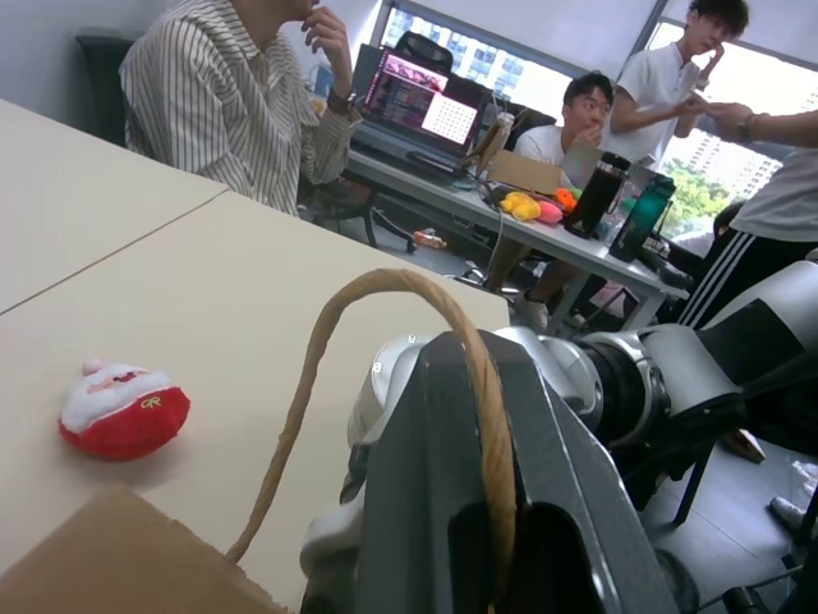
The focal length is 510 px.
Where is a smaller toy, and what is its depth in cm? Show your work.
Position in the image: (123, 409)
Edge pixels: (111, 458), (137, 367)
Apparent size = √((137 − 111)² + (458 − 367)²) = 95 px
Real size ≈ 5.6 cm
Distance from the camera = focal length × real size / apparent size = 510 × 5.6 / 95 = 30.1 cm
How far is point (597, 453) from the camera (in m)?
0.07
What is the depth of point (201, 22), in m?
0.96
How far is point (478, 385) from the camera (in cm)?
6.7
